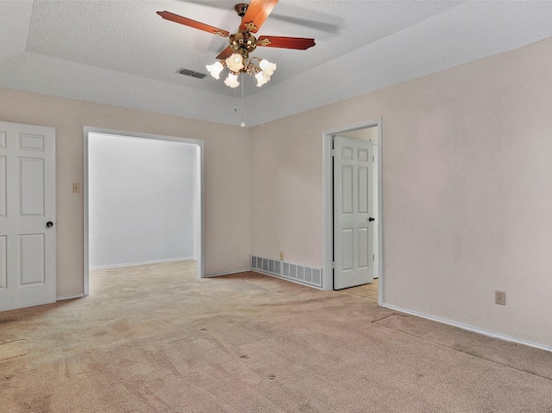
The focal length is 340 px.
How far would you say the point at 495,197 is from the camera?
310 centimetres

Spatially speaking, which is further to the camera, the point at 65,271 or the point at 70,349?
the point at 65,271

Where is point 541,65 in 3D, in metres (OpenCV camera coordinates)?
(2.13, -1.14, 2.84)

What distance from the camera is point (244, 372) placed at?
241cm

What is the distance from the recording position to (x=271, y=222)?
5.59 m

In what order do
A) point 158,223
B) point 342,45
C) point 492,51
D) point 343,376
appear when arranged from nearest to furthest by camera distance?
point 343,376 < point 492,51 < point 342,45 < point 158,223

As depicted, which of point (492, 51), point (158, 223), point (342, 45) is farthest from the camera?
point (158, 223)

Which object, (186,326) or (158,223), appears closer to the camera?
(186,326)

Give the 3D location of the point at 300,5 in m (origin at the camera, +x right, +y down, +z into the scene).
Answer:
(0.21, -1.73, 2.97)

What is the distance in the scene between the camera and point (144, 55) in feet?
12.8

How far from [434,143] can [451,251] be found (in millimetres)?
1081

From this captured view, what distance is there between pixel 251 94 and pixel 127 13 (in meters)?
2.61

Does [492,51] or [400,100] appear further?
[400,100]

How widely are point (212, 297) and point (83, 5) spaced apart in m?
3.30

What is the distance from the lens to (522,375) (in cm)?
241

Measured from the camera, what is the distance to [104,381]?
2.26 meters

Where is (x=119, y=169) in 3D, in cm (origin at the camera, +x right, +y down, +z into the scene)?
(-300, -71, 650)

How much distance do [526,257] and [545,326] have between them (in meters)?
0.55

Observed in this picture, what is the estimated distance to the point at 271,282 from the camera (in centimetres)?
511

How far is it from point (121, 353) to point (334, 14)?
3398 millimetres

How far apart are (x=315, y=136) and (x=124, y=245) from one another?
4228 mm

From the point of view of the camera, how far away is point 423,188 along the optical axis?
361cm

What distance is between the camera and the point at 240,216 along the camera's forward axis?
231 inches
